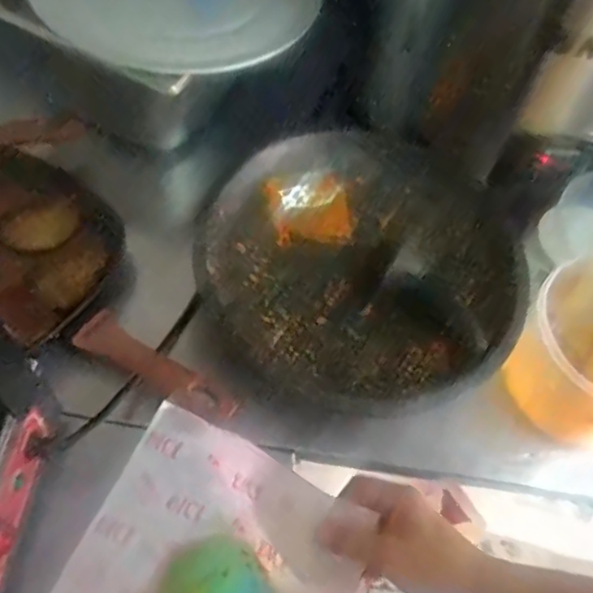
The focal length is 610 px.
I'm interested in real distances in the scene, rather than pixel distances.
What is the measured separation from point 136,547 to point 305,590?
0.516 ft

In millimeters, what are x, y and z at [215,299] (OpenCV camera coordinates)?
(-78, 3, 589)

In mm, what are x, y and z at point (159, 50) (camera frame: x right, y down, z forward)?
(-215, -385, 954)

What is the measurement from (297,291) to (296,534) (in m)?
0.252

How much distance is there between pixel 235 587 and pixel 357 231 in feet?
1.305

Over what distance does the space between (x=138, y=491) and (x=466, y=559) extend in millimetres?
298

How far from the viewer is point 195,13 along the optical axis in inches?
34.65

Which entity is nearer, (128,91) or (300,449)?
(300,449)

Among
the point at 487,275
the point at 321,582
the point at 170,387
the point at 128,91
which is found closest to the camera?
the point at 321,582

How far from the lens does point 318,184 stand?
71.2 centimetres

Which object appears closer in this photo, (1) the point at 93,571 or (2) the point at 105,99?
(1) the point at 93,571

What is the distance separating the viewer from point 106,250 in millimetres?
679

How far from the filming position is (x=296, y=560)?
1.703 ft

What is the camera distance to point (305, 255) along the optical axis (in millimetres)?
691

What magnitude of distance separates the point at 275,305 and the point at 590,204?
0.436 m

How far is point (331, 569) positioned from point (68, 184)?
1.619 ft

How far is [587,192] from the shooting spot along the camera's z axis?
29.76 inches

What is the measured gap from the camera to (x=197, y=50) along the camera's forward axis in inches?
36.72

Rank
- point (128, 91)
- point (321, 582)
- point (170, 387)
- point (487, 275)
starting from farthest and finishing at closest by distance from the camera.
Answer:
1. point (128, 91)
2. point (487, 275)
3. point (170, 387)
4. point (321, 582)

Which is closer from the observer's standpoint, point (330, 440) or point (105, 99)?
point (330, 440)

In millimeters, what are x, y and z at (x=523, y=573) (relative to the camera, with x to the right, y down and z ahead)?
(167, 204, 449)

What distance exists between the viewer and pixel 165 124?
0.775 metres

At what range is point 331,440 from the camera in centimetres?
59.4
